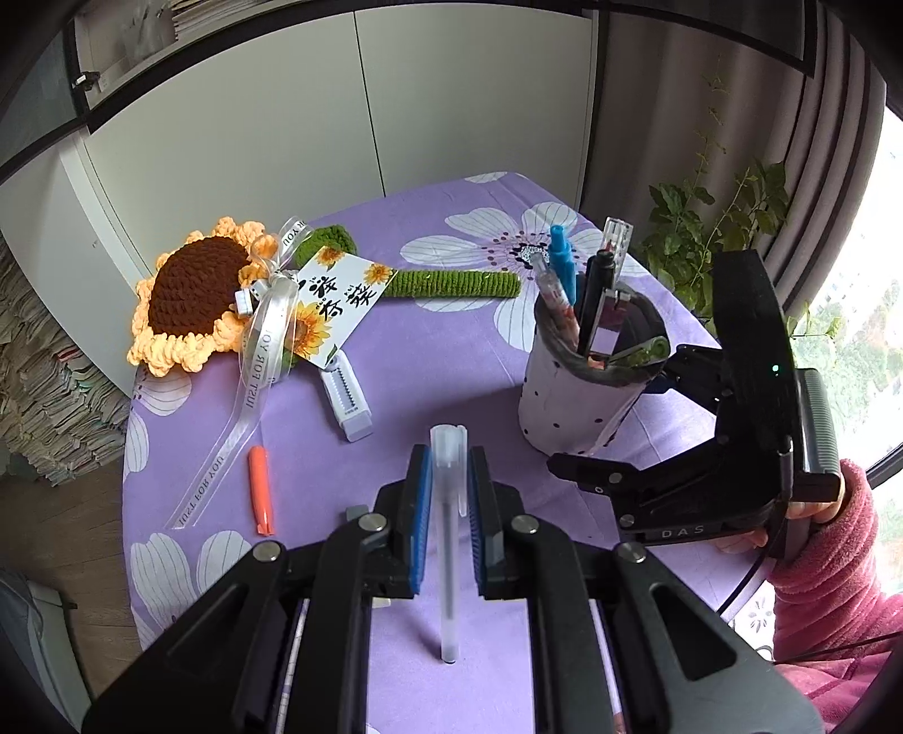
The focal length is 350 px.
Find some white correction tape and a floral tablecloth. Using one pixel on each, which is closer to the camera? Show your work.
White correction tape: at (347, 398), depth ≈ 23.8 cm
Floral tablecloth: at (452, 237), depth ≈ 36.6 cm
Compare the depths: 23.8 < 36.6
Closer: white correction tape
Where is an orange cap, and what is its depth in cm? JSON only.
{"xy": [261, 489], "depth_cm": 20.2}
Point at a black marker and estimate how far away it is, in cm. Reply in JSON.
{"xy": [596, 294], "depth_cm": 12.7}
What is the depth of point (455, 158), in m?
0.627
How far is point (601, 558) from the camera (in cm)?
6.9
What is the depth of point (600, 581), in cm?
6.3
